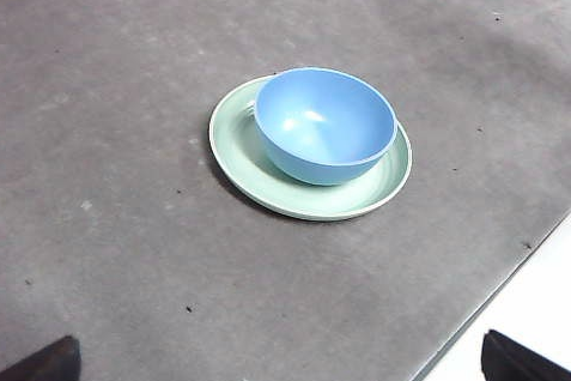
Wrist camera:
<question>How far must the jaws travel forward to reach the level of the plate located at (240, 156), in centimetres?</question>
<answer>About 40.5 cm along the axis.</answer>
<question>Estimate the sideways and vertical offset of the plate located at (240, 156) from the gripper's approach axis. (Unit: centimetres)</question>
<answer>The gripper should go 4.3 cm to the left and 5.7 cm down.</answer>
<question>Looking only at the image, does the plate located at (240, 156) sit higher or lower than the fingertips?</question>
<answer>In the image, the plate located at (240, 156) appears higher than the fingertips.</answer>
